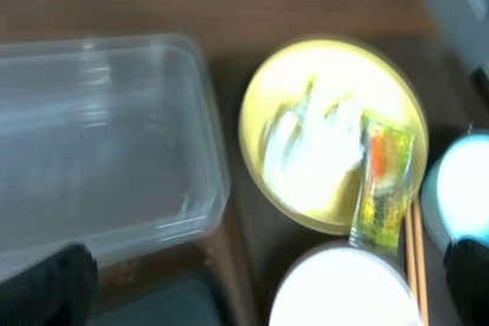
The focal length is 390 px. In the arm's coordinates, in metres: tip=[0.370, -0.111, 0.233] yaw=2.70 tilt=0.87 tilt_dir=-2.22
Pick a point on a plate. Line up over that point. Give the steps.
Plate: pixel (288, 76)
Going straight down, the gripper lands at: (193, 275)
Error right in the image ~ 0.078 m
Error up in the image ~ 0.187 m
Image right, in the arm's axes = (cos(yaw), sin(yaw)) = (cos(2.70), sin(2.70)) = (-0.904, 0.427)
Image up, in the arm's axes = (-sin(yaw), cos(yaw)) = (-0.427, -0.904)
Move = error right * image right + error up * image up = 0.078 * (-0.904, 0.427) + 0.187 * (-0.427, -0.904) = (-0.150, -0.136) m
Goal = tip + move = (0.370, -0.111) + (-0.150, -0.136) = (0.220, -0.247) m
Length of the move = sqrt((-0.150)**2 + (-0.136)**2) = 0.202 m
Lined up before moving (within 0.02 m)? 0.202 >= 0.02, so no
